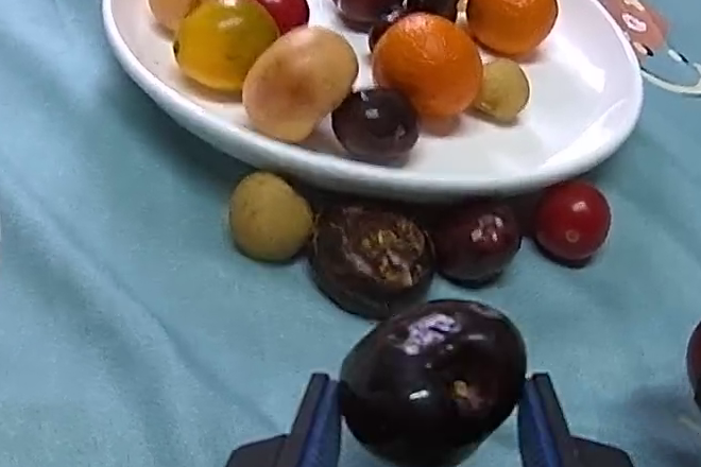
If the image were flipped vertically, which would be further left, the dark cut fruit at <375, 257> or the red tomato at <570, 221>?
the dark cut fruit

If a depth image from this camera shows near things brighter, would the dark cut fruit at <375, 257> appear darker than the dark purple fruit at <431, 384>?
yes

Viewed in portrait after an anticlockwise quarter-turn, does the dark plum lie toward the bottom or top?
top

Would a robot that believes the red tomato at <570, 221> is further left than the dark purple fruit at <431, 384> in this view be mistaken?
yes

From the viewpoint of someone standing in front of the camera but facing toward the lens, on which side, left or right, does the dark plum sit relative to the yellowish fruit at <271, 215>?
left

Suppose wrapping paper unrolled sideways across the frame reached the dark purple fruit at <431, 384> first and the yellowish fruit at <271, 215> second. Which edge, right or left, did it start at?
right

